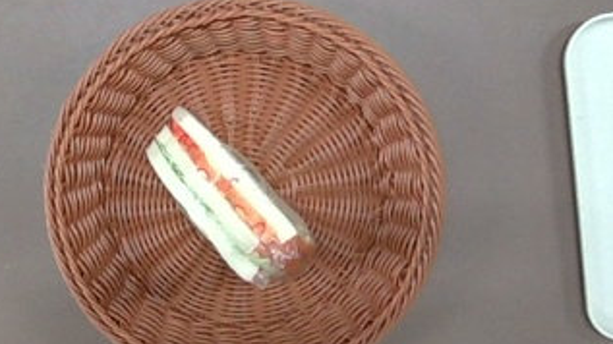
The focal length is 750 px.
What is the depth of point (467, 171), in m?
0.599
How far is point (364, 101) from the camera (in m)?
0.564
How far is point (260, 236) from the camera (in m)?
0.481
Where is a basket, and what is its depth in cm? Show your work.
Pixel: (116, 261)
Edges: (45, 191), (443, 191)
Apparent size = 443 - 45 = 398 px
Physical size ≈ 28.9 cm
Depth = focal length * physical size / apparent size = 750 * 28.9 / 398 = 54.5 cm
